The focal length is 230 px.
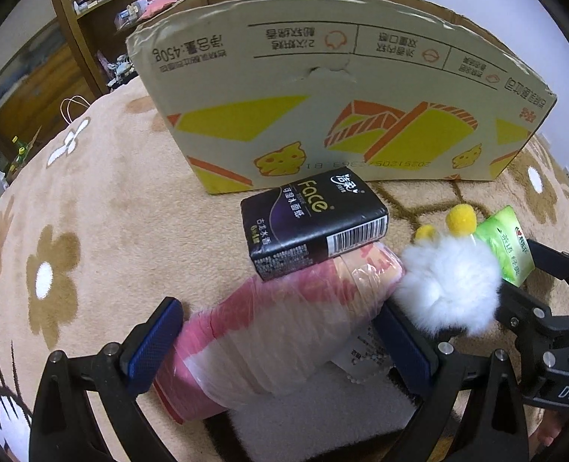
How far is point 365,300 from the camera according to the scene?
0.305 ft

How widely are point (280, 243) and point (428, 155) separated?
106mm

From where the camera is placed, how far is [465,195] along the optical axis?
13.9 cm

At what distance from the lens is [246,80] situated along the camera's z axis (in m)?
0.072

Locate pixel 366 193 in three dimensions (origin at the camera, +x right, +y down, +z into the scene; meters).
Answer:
(0.039, -0.018, 0.105)

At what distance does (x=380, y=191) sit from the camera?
0.140 m

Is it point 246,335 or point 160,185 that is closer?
point 246,335

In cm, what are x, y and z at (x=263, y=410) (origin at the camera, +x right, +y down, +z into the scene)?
(-1.0, 9.2, 9.2)

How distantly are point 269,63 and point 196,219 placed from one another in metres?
0.101

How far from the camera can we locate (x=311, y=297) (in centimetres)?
9.6

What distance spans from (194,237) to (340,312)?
9.3 centimetres

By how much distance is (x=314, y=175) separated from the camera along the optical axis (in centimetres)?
13.3

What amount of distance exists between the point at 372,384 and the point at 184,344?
9.7 cm

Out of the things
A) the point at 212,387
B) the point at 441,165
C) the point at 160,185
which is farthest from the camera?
the point at 160,185

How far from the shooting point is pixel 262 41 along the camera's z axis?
0.057 metres

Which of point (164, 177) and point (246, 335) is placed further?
point (164, 177)

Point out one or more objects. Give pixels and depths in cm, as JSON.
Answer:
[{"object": "pink plastic-wrapped roll", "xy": [278, 326], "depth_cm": 9.0}, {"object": "cardboard box", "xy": [338, 101], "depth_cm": 8.4}, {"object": "black tissue pack", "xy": [313, 223], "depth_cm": 9.9}, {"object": "white pompom toy", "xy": [450, 285], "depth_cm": 7.7}]

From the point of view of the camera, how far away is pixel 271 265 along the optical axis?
0.097m
